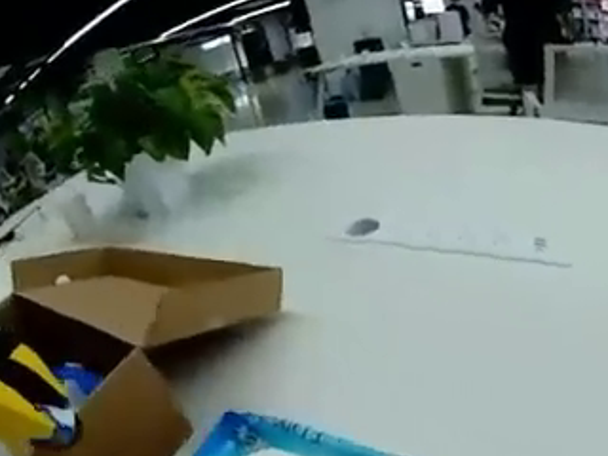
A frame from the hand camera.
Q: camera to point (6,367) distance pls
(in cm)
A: Approximately 18.0 centimetres.
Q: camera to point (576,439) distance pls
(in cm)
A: Approximately 18.6 centimetres.
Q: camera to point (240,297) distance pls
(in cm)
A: Approximately 31.1 centimetres.
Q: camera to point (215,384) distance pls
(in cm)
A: Approximately 31.3 centimetres.
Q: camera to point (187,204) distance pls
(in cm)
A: Approximately 75.6 centimetres.
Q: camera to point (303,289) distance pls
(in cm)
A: Approximately 40.9 centimetres.
